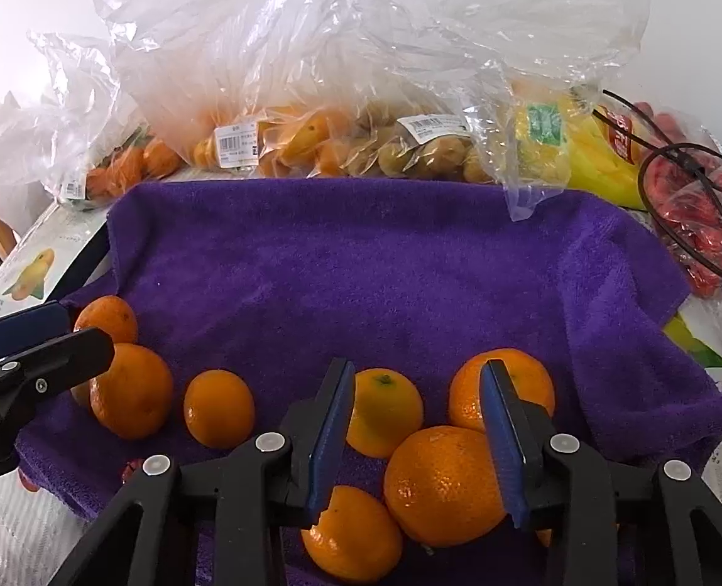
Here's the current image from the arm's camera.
The distance between the camera and pixel (x=231, y=548) comes out to 5.2 centimeters.
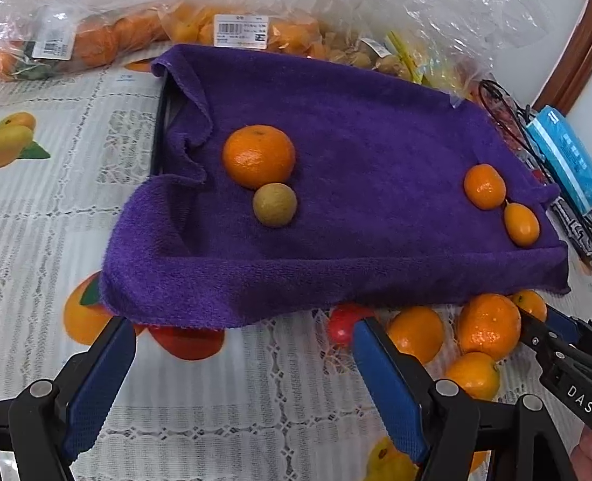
The distance between the camera and pixel (x=58, y=138) comes out to 18.4 centimeters.
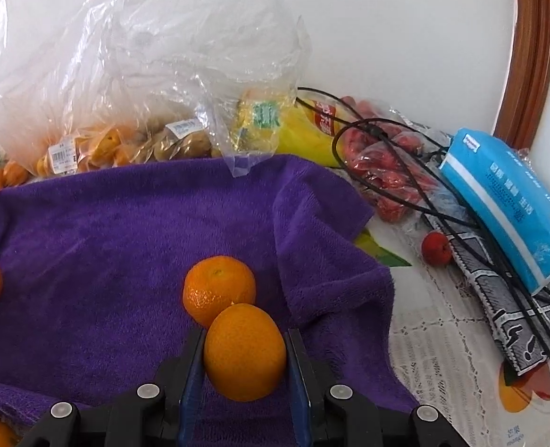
The distance between the camera and pixel (x=437, y=381) comes out to 13.5 centimeters.
